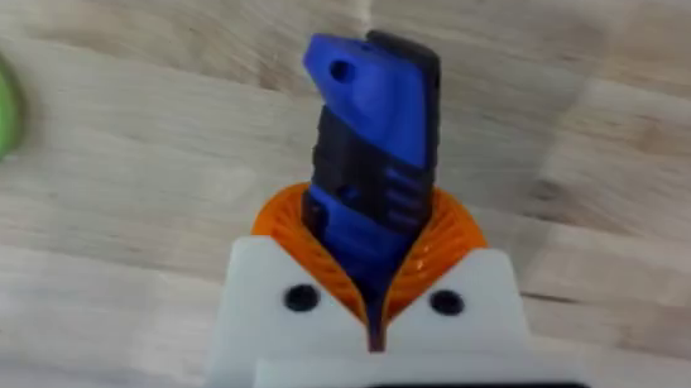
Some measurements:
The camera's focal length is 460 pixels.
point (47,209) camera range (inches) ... 11.7
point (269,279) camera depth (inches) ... 5.7
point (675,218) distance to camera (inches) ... 11.4
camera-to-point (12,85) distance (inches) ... 10.3
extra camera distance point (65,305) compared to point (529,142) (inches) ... 2.2
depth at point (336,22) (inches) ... 9.5
